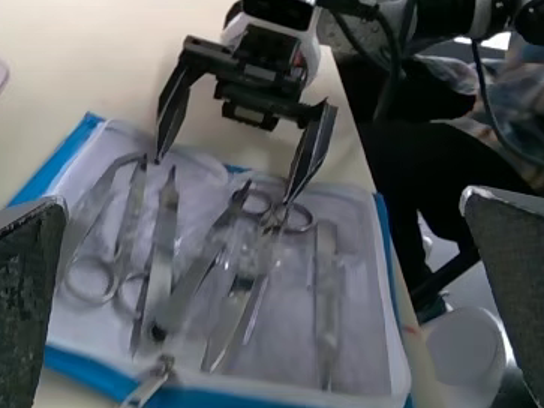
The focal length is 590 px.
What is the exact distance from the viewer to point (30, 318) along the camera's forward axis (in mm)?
82

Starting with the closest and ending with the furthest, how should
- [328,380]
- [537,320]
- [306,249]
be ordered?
1. [537,320]
2. [328,380]
3. [306,249]

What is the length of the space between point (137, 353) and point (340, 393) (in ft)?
0.252

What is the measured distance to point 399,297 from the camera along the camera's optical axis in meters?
0.281

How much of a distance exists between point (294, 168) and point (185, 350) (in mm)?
126

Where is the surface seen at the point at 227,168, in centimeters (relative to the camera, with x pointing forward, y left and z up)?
(34.5, 2.7, 2.1)

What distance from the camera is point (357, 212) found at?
330mm

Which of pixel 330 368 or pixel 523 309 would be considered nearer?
pixel 523 309

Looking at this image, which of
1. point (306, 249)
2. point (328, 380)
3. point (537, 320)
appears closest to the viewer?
point (537, 320)

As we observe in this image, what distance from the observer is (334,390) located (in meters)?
0.230

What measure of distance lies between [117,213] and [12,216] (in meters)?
0.208

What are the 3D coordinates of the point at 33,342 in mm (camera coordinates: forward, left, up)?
(83, 34, -20)

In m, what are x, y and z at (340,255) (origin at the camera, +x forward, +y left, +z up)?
(0.296, -0.033, -0.025)

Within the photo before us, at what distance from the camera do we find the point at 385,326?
264 mm

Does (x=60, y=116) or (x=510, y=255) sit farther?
(x=60, y=116)

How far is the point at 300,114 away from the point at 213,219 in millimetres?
93

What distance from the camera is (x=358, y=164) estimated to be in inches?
14.79

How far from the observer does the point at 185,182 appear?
32.3 cm

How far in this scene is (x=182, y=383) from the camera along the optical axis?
21.7 centimetres

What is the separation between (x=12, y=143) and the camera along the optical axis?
319 millimetres

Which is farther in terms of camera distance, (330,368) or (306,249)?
(306,249)

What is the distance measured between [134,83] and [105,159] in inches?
4.17

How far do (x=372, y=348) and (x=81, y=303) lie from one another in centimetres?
11.9
